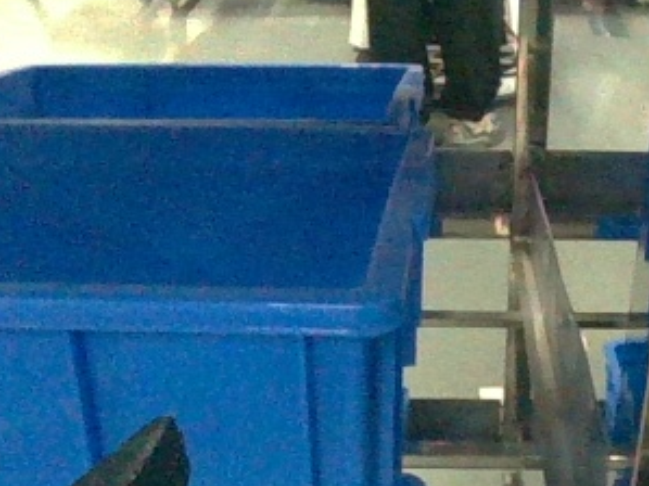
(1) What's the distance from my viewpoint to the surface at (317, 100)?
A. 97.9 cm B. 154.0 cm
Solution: A
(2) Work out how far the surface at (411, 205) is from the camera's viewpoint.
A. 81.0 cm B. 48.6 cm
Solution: B
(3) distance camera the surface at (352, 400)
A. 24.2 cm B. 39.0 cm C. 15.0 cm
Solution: B
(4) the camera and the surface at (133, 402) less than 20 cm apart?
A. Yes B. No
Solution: B
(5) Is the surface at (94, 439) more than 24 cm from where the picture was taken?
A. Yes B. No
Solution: A
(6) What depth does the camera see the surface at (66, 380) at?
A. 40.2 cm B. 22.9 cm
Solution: A
